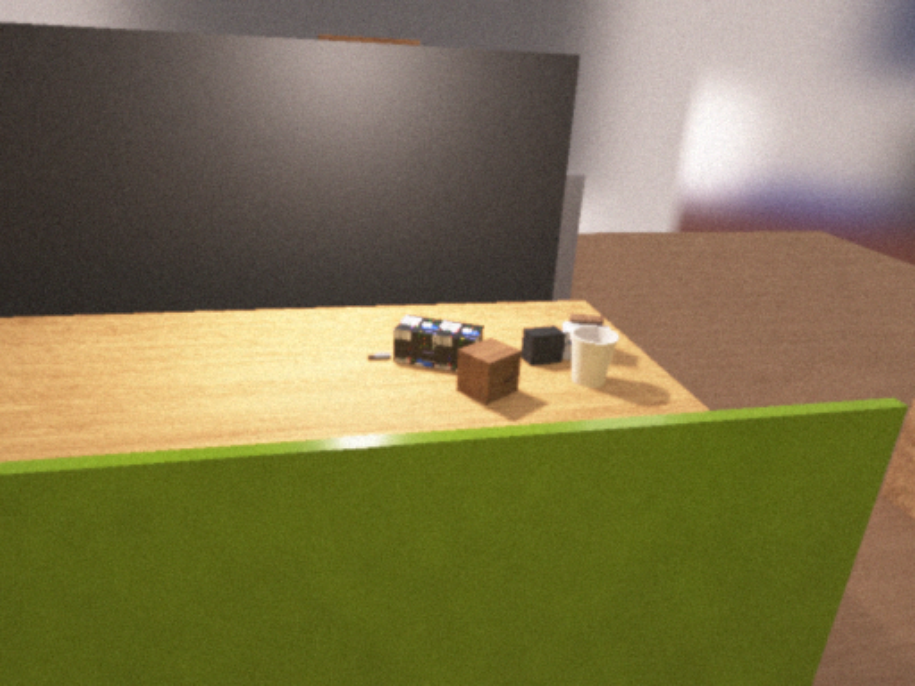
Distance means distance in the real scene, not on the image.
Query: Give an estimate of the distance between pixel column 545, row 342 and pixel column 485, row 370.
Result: 192 mm.
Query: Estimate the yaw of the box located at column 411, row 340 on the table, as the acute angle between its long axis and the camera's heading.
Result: 77 degrees.
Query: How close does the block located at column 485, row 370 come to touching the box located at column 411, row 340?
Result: 24 mm.
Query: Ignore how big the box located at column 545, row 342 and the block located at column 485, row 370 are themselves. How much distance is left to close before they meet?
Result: 89 mm.
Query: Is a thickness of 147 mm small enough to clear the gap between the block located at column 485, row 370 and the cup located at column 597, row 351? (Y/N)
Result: N.
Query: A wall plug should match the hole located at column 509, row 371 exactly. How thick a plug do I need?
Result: 36 mm.
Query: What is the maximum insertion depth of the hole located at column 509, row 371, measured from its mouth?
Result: 6 mm.
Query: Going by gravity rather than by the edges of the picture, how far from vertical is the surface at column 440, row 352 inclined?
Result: 0 degrees.
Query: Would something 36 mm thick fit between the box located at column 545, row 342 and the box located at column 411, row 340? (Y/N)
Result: Y.
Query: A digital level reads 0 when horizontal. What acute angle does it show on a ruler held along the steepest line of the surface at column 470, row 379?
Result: 90 degrees.
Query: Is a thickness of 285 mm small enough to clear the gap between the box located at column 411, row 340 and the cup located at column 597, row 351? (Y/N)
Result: N.
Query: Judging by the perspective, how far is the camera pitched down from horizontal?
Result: 23 degrees.
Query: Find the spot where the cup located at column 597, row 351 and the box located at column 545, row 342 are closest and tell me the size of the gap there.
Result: 41 mm.
